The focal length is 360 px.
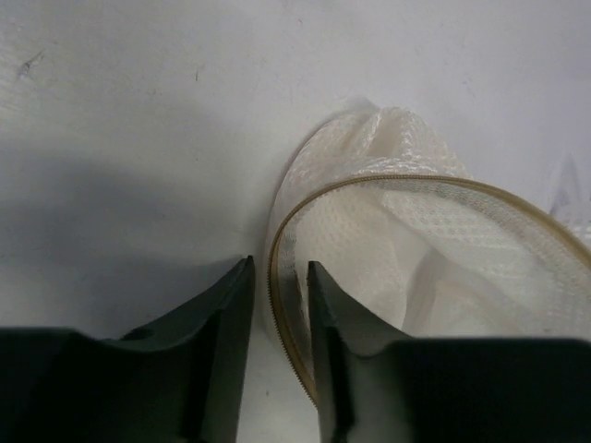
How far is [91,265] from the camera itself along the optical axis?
0.389ft

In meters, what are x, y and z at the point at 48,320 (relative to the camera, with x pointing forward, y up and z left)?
(0.113, -0.031, 0.078)

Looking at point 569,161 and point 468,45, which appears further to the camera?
point 569,161

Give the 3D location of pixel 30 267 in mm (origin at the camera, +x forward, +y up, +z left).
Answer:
(107, -13, 79)

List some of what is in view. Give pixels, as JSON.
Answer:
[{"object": "laundry bag", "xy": [433, 250]}]

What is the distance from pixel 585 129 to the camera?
1.830 ft

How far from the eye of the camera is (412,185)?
0.181m

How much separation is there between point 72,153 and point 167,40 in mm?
50

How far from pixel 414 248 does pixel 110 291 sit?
168 millimetres

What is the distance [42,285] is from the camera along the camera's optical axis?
0.362ft

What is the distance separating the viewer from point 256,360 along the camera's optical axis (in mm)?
168

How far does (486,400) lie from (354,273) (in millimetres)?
155

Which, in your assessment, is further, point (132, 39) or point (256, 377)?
point (256, 377)

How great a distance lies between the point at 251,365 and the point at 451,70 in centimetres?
23.5

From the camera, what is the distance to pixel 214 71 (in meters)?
0.137

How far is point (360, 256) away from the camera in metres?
0.188

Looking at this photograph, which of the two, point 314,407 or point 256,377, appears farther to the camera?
point 314,407

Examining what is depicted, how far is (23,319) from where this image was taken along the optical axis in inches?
4.27
